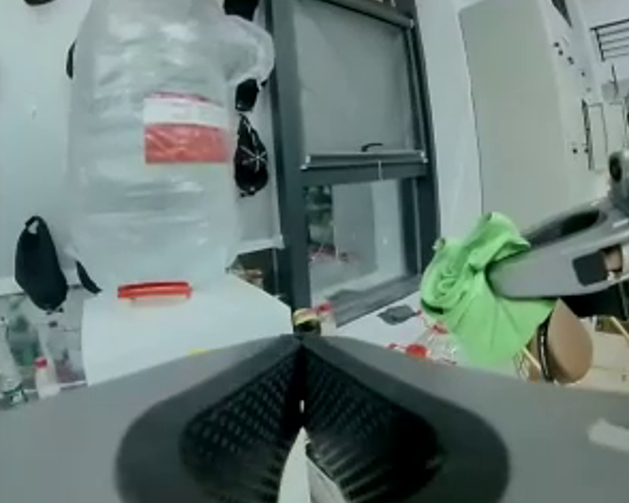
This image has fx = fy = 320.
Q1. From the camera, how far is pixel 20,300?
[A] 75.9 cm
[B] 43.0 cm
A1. [A]

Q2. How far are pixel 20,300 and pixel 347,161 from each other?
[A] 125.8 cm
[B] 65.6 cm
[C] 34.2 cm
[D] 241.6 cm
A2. [A]

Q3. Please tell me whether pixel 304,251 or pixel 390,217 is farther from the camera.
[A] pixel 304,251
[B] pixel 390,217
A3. [B]

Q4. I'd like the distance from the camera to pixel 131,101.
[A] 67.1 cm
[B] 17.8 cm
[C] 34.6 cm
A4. [C]

